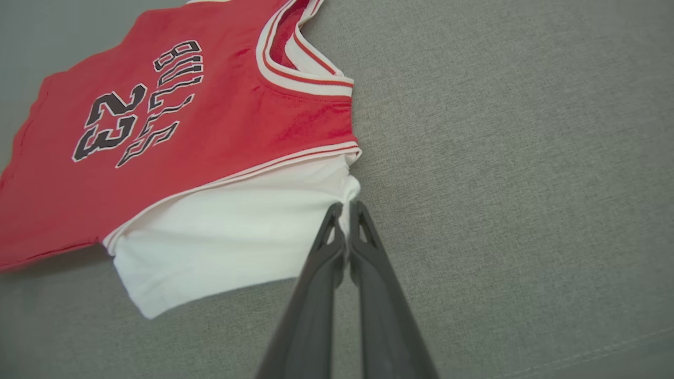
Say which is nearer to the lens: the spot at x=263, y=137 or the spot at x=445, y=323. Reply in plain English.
The spot at x=445, y=323, it seems.
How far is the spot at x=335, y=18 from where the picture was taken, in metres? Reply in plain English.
Somewhere near 0.255 meters.
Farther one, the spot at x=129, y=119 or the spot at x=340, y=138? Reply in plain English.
That's the spot at x=129, y=119.
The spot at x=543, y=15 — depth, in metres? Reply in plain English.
Estimated at 0.212 meters.
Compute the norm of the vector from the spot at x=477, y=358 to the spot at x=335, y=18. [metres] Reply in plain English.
approx 0.305 meters
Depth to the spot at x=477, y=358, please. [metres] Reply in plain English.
Approximately 0.160 meters.
